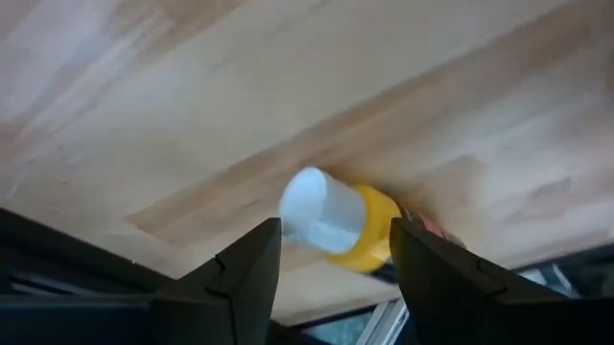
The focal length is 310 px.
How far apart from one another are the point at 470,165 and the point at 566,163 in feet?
0.146

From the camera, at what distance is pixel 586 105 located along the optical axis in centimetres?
10.7

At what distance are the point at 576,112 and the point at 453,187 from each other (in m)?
0.050

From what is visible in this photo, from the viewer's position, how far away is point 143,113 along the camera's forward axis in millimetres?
94

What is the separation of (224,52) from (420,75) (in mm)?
56

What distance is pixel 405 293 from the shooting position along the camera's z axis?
0.309 feet

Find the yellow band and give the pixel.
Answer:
[377,230]

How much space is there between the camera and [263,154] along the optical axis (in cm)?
11.2

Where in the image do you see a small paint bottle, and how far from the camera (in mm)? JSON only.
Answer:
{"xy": [335, 225], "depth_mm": 107}

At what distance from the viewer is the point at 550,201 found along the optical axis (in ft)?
0.507

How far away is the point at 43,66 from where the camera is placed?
8.0cm

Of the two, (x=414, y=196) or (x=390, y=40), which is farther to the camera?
(x=414, y=196)

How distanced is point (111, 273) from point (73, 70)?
112 mm

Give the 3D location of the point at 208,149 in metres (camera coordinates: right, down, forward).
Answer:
(-0.035, -0.009, 0.108)

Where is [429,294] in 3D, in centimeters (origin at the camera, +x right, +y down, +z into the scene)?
(3.1, 3.1, 8.0)

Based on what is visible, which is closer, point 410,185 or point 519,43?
point 519,43

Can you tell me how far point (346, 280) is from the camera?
0.688ft

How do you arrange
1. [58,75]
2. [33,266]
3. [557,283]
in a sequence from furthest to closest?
[557,283] → [33,266] → [58,75]

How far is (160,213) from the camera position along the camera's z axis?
13.4cm

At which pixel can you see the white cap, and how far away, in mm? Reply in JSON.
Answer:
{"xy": [302, 200], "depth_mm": 112}
